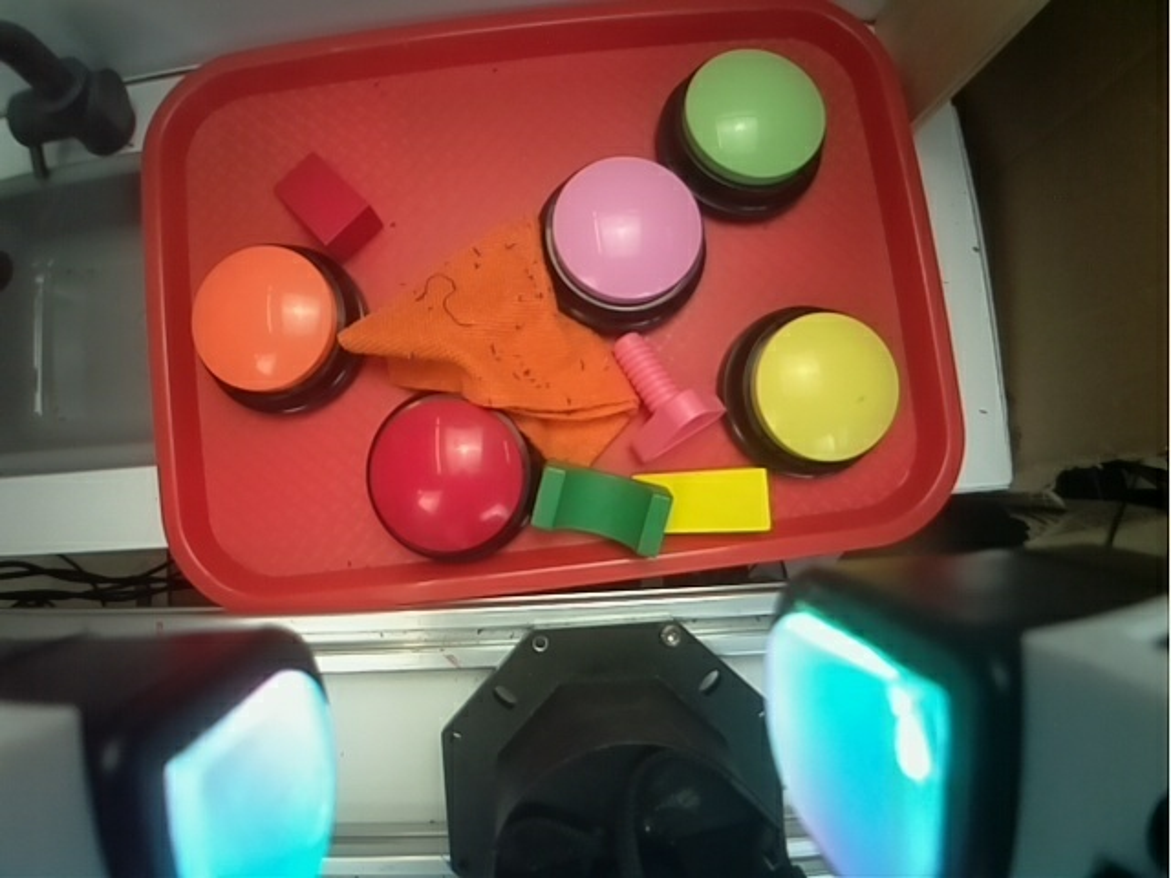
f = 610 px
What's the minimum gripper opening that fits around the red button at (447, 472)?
0.079 m

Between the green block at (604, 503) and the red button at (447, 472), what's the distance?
0.073 m

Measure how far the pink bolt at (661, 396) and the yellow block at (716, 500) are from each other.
0.058 m

